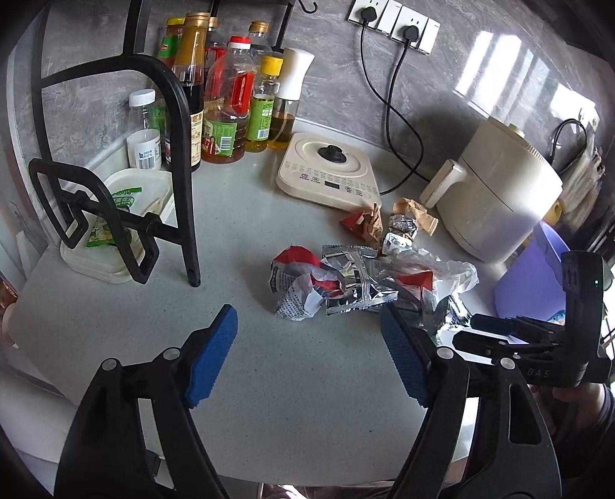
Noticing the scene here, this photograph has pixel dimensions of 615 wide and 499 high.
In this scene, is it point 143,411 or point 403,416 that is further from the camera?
point 403,416

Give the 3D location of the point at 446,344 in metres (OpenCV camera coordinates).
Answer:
(0.179, 0.126, 0.246)

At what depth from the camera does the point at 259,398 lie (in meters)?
0.165

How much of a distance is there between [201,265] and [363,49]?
1.556ft

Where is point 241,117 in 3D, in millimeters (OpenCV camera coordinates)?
(-103, -203, 322)

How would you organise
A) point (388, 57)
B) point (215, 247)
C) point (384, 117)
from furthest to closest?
point (384, 117)
point (388, 57)
point (215, 247)

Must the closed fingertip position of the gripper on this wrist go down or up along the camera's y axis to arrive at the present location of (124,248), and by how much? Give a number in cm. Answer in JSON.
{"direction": "up", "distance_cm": 3.3}

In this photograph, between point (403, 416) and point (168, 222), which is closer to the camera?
point (403, 416)

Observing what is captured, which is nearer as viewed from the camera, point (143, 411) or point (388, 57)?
point (143, 411)

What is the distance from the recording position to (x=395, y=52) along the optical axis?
0.326m

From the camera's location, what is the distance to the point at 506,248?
352 millimetres

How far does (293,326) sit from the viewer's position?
0.719 ft

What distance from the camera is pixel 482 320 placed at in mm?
200

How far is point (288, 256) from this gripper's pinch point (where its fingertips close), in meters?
0.084

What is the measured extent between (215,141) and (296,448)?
40.5 centimetres

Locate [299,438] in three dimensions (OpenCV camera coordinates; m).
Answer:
(-0.006, 0.160, 0.148)

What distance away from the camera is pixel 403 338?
8.6cm

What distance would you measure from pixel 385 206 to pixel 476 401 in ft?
1.164

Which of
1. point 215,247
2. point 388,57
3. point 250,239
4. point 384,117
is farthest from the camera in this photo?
point 384,117

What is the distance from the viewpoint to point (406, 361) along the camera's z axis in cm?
8.0

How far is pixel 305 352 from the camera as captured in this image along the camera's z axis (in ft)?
0.670

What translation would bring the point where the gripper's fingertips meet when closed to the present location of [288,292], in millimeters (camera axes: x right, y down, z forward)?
(-16, 5, 71)

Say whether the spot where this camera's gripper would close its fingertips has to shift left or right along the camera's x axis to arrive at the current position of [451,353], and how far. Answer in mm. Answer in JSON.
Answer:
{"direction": "right", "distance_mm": 54}

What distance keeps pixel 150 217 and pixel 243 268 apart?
11.3 centimetres

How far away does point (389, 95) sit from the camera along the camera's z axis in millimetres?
397

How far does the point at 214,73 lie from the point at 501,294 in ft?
1.928

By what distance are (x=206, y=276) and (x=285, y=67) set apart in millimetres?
366
